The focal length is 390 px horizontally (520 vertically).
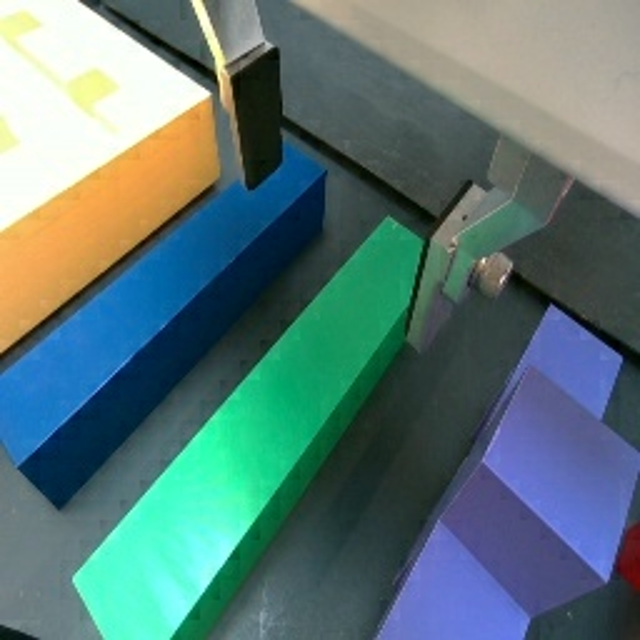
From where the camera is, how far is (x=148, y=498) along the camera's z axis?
0.484ft

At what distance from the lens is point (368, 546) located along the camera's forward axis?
178 mm

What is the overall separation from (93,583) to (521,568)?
0.135m

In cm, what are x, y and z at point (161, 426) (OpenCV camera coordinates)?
(-7.9, 4.2, 20.2)

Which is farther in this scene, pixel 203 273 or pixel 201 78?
pixel 201 78

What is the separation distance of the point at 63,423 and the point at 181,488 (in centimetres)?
5.7

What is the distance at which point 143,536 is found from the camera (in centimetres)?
14.1

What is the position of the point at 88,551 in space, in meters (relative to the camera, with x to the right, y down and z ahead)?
(-0.100, 0.077, 0.172)

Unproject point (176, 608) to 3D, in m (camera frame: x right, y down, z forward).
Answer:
(-0.046, 0.073, 0.131)

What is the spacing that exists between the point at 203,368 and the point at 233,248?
53 mm

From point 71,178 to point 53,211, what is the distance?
16 millimetres

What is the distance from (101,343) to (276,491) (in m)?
0.098

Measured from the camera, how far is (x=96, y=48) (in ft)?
0.920

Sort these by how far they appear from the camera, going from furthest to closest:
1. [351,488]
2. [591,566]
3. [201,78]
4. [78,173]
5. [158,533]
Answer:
1. [201,78]
2. [78,173]
3. [351,488]
4. [158,533]
5. [591,566]

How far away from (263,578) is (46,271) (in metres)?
0.172

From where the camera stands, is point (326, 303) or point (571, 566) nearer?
point (571, 566)

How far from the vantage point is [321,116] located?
316 mm

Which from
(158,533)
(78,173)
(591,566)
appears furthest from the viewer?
(78,173)

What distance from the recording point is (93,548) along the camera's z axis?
17.2 centimetres

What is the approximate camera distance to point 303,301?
24.7 centimetres

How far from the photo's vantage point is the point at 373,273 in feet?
0.689

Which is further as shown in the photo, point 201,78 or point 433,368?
point 201,78

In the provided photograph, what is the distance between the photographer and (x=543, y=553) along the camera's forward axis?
9.2 cm
